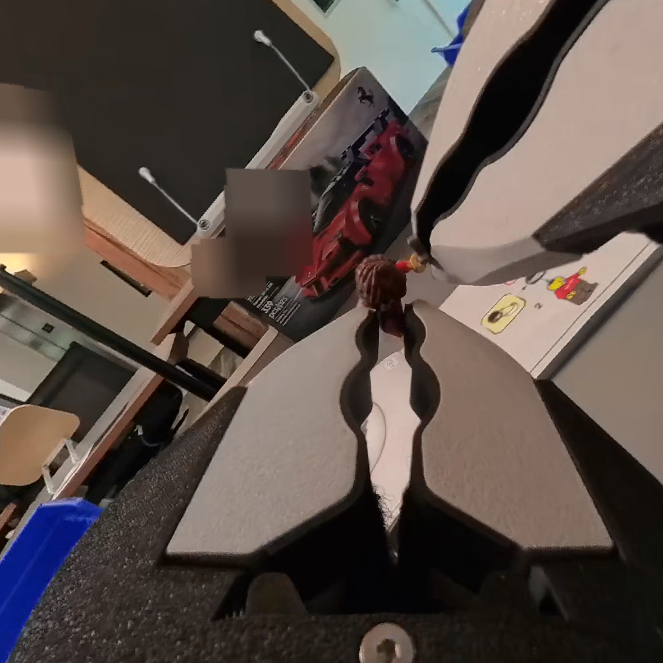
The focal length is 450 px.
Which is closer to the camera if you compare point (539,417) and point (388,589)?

Point (539,417).

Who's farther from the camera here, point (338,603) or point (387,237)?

Point (387,237).

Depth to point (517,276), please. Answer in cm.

10.6cm.

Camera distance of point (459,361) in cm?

9.8cm.

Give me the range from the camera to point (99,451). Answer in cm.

174.9cm.

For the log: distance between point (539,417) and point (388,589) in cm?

15.6cm.

